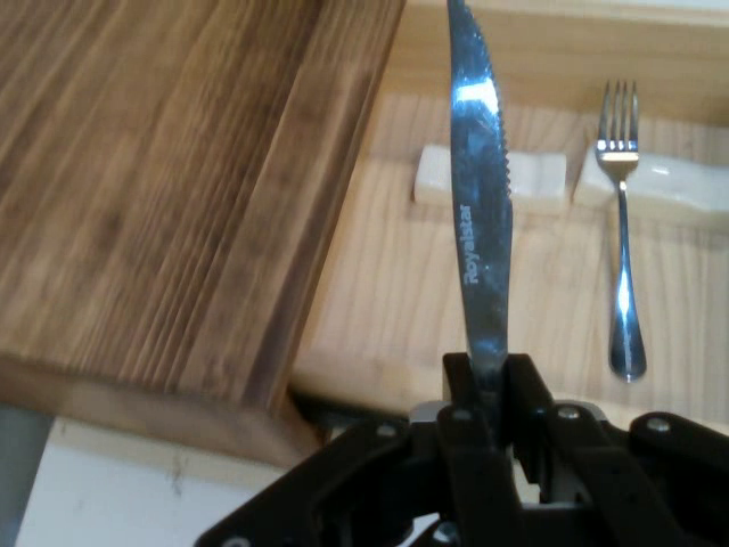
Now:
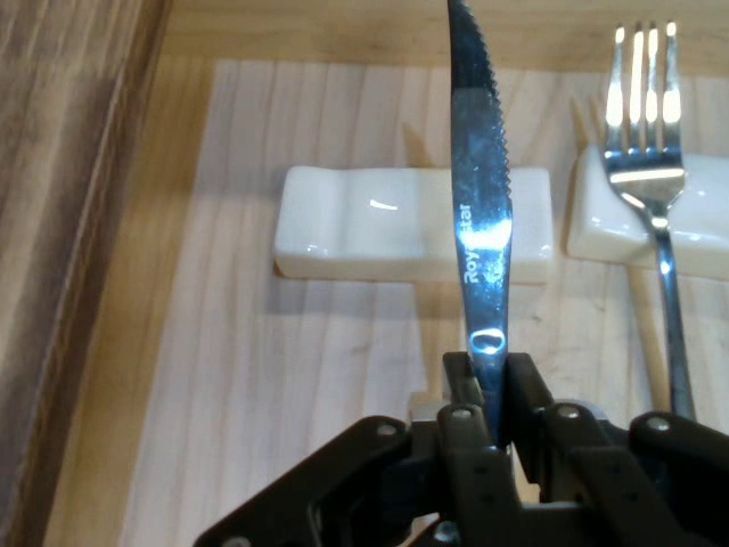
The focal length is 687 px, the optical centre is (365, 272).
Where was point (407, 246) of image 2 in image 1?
hidden
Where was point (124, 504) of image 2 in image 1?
[323, 300]
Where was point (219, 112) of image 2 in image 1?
[385, 118]
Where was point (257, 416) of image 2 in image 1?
[396, 267]
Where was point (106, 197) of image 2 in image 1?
[364, 121]
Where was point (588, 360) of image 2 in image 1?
[578, 254]
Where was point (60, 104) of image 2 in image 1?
[347, 83]
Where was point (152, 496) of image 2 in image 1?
[337, 298]
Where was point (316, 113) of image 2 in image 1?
[439, 123]
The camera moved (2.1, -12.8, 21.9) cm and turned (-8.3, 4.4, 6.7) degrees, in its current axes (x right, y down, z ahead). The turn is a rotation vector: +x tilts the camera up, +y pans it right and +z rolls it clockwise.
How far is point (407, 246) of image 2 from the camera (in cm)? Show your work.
In image 1: hidden, so can't triangulate
Depth by eye ≈ 25.8 cm
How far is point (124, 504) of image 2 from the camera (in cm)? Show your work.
In image 1: (323, 300)
Lens distortion: small
Corrected for the turn = (323, 300) rotated by (8.3, -4.4, -6.7) degrees = (267, 208)
Parallax in y = 208 - 504 = -296 px
Pixels from centre = 208 - 272 = -64 px
Depth = (focal length × move down - pixels from centre × move ahead) / parallax = (687 × (-12.8) - (-64) × 21.9) / (-296) = (-8793.6 - (-1401.6)) / (-296) = -7392 / (-296) = 25.0 cm
